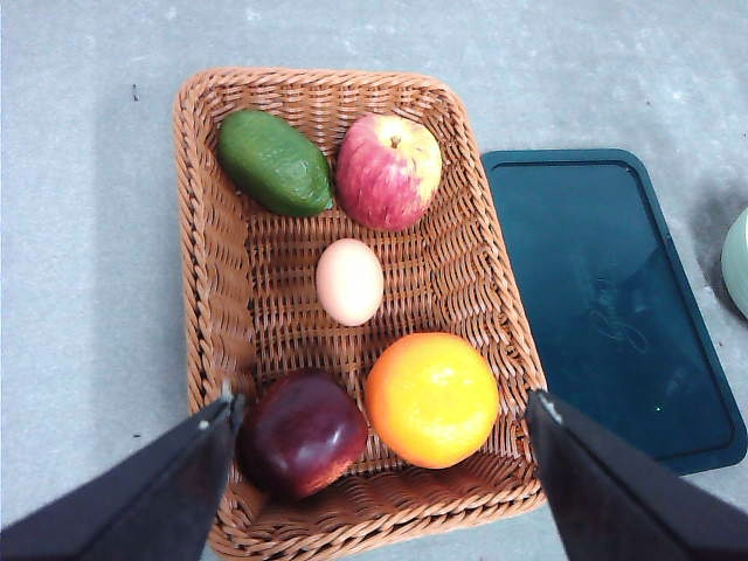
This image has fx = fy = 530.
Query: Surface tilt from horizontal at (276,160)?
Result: 24°
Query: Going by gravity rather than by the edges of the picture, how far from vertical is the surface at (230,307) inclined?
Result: 25°
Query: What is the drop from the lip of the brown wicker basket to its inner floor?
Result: 5.7 centimeters
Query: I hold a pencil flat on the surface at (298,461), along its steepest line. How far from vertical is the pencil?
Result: 63°
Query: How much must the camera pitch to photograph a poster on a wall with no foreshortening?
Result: 65°
